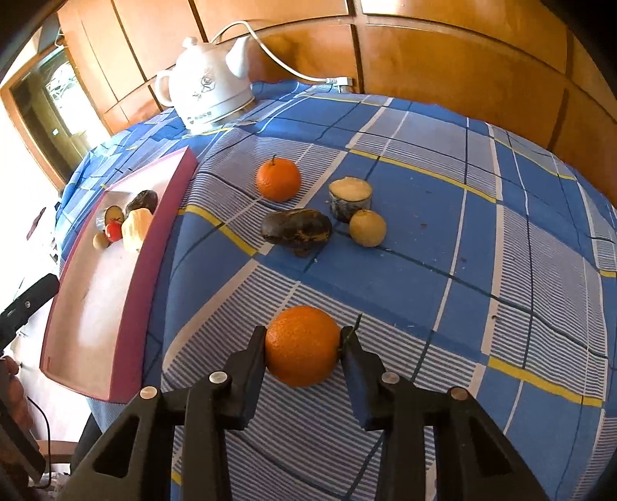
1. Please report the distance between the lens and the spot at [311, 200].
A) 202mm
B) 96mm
A)
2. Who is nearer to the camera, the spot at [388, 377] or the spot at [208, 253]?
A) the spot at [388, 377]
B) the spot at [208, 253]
A)
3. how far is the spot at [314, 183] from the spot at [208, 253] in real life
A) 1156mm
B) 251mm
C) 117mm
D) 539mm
C)
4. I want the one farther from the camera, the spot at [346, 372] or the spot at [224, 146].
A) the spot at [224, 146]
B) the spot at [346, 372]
A)
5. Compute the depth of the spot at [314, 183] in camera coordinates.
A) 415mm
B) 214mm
B)
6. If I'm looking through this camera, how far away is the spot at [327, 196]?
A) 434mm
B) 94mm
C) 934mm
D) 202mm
D)
